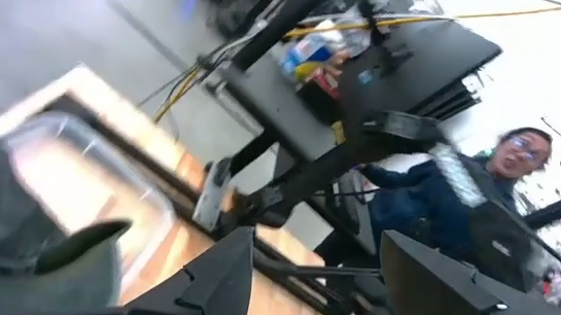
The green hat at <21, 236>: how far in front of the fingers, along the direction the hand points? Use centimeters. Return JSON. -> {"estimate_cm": 20.2}
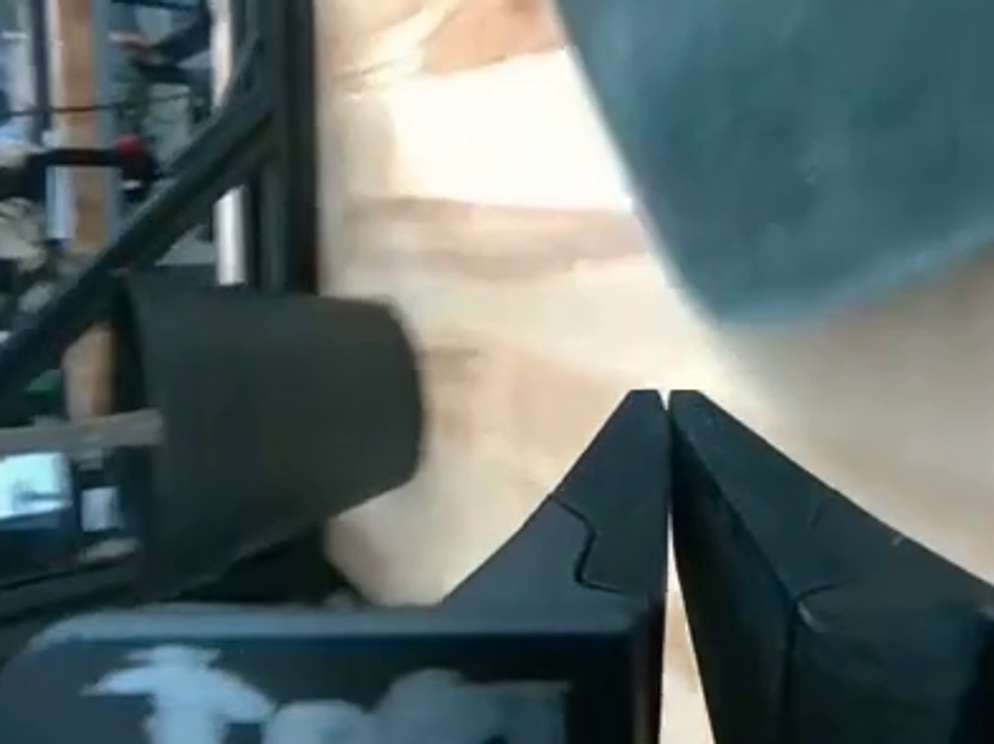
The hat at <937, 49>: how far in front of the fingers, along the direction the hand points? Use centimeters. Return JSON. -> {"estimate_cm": 2.9}
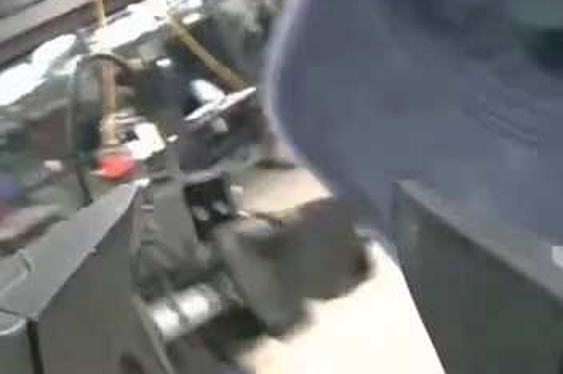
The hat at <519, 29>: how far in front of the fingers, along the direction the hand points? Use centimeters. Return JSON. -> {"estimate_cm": 9.7}
